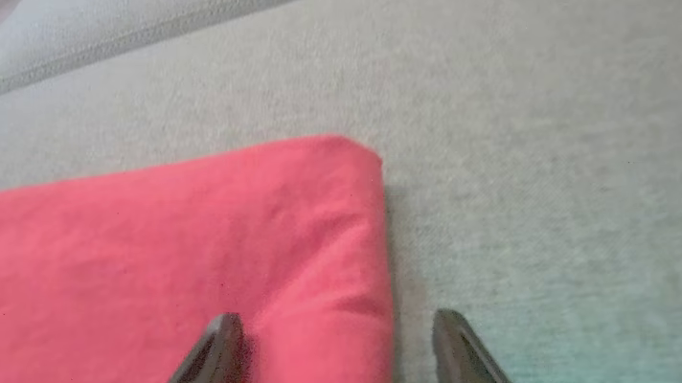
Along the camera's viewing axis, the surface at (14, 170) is 0.22 m out.
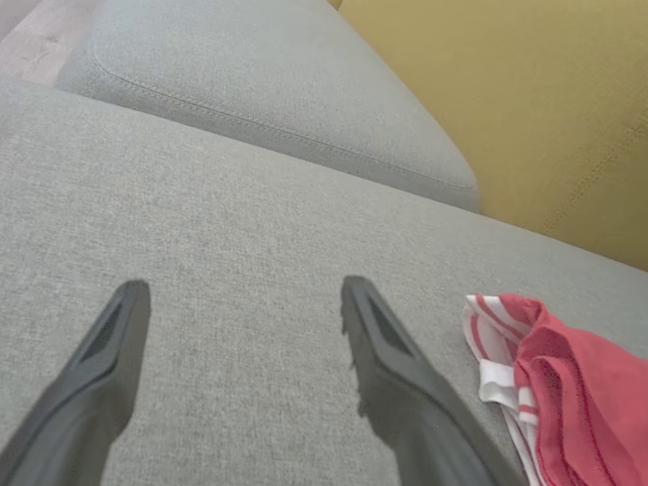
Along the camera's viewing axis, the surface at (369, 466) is 0.19 m out.
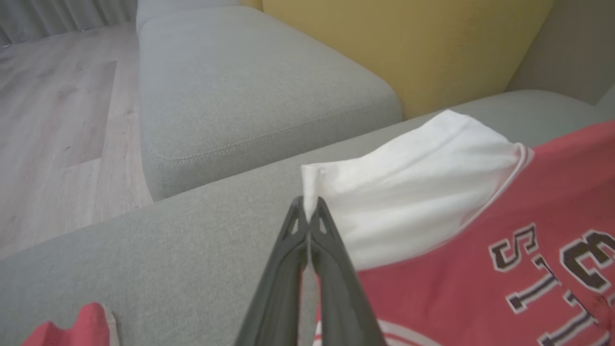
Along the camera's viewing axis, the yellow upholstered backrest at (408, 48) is 0.53 m out.
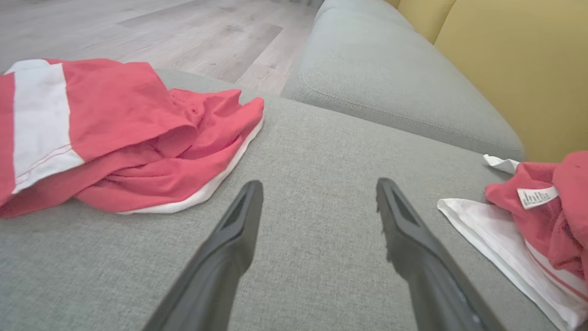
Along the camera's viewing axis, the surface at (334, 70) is 0.63 m out.
